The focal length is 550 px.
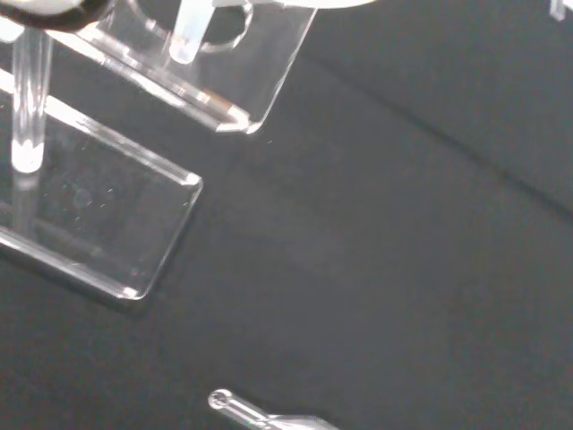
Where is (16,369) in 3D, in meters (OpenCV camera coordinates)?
(-0.148, 0.083, 0.299)

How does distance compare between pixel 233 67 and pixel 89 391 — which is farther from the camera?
pixel 89 391

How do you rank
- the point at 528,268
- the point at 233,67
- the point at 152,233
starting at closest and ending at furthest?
the point at 233,67, the point at 152,233, the point at 528,268

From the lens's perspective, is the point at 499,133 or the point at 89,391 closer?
the point at 89,391

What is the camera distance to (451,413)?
410 millimetres

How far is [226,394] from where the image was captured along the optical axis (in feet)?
1.12

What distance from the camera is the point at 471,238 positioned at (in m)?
0.49

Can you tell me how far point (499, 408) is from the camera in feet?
1.41

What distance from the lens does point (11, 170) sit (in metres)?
0.34

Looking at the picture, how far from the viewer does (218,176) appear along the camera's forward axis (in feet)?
1.32

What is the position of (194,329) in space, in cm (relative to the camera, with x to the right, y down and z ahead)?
(-6.0, 7.2, 35.0)

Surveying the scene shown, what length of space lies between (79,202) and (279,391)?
177 mm

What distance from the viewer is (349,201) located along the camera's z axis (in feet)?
1.47

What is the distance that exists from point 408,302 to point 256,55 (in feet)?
0.92

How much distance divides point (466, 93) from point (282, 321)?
0.34 m

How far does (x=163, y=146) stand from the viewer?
39.2 centimetres

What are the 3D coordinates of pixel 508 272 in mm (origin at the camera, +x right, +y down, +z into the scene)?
(196, 51, 494)

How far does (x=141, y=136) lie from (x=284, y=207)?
116 millimetres

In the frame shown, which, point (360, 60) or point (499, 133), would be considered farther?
point (499, 133)

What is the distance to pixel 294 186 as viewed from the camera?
42.8 cm

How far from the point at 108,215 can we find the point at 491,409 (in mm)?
320

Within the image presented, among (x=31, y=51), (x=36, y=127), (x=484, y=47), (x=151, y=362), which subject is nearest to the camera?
(x=31, y=51)

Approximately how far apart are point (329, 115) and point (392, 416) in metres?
0.25
